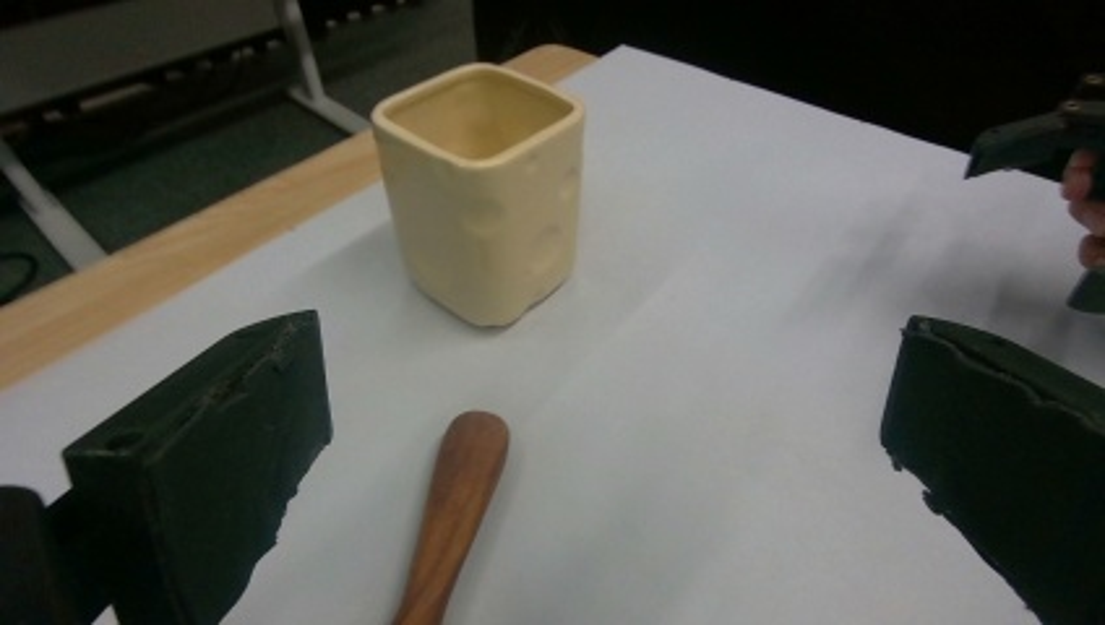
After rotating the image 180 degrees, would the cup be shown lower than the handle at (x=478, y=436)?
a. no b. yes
b. yes
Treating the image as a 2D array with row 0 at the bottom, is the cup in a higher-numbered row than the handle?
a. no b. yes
b. yes
